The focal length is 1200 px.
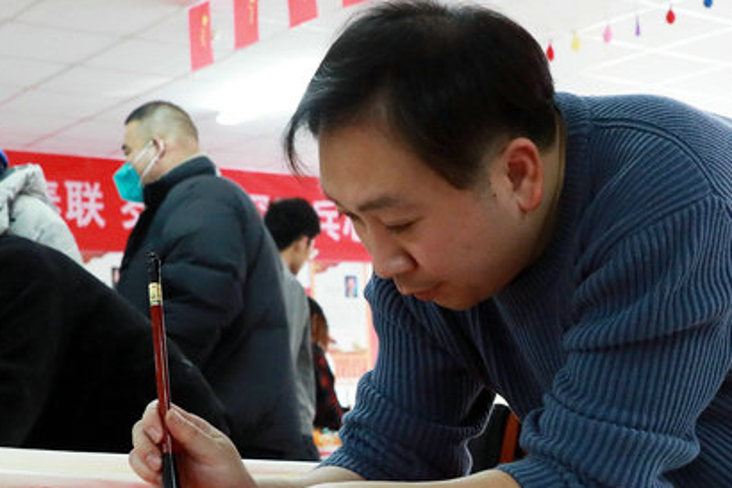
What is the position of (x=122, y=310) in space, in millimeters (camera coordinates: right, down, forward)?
(-447, 121, 2192)

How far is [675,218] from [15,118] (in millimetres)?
7108

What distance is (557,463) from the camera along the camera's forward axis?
1027mm

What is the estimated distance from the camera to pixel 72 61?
21.4 ft

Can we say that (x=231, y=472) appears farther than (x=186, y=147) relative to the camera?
No

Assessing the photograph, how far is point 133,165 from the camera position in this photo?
323 cm

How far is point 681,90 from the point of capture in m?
7.86

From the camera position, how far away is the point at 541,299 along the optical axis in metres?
1.20

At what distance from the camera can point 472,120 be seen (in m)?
1.06

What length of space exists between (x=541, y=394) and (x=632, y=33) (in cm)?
560

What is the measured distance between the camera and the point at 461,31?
1.08 m

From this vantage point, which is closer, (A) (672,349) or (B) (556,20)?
(A) (672,349)

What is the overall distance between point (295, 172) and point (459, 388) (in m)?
0.32

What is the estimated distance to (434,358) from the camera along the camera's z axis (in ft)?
4.60

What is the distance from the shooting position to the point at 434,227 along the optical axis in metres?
1.11

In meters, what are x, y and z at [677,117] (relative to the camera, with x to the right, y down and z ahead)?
(0.29, -0.12, 1.11)

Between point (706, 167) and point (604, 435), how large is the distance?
0.25 meters

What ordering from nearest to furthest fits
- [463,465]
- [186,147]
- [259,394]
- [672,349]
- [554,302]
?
[672,349], [554,302], [463,465], [259,394], [186,147]

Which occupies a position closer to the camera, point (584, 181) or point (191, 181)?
point (584, 181)

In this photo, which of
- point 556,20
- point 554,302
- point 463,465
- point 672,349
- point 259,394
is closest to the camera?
point 672,349

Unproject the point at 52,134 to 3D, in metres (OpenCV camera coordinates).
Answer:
(-2.11, -0.73, 8.09)

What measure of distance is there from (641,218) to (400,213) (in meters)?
0.21

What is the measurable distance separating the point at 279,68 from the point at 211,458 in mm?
5672
